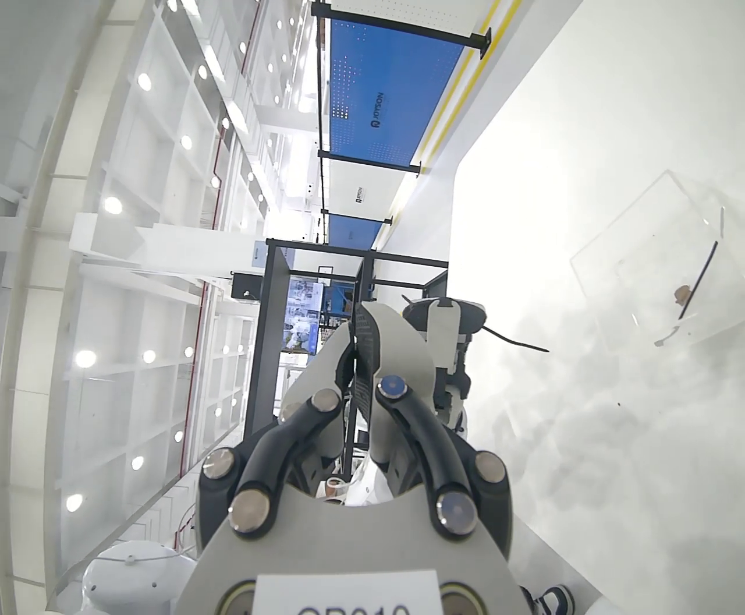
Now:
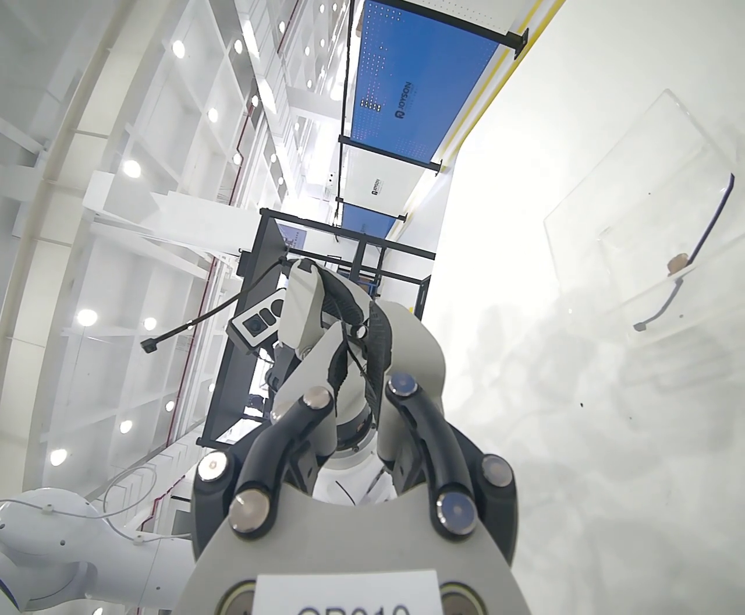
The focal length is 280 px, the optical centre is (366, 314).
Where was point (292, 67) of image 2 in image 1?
[258, 85]
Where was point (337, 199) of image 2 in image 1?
[323, 211]
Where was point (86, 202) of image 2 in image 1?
[72, 245]
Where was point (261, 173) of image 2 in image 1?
[240, 193]
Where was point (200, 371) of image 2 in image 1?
[204, 397]
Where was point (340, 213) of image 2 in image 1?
[325, 223]
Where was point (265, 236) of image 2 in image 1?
[274, 264]
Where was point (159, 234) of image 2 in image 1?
[148, 267]
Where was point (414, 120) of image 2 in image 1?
[388, 126]
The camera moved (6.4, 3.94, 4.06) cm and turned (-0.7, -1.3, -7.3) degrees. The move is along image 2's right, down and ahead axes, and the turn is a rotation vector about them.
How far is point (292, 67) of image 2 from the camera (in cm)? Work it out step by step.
In image 1: (258, 85)
Lens distortion: too large to triangulate
Depth by eye ≈ 472.2 cm
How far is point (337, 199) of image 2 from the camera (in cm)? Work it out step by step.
In image 1: (323, 211)
Lens distortion: small
Without the rotation = (323, 211) rotated by (0.7, 1.3, 7.3) degrees = (343, 203)
Parallax in x = 343 − 337 = 6 px, too small to triangulate
Depth by eye ≈ 487.6 cm
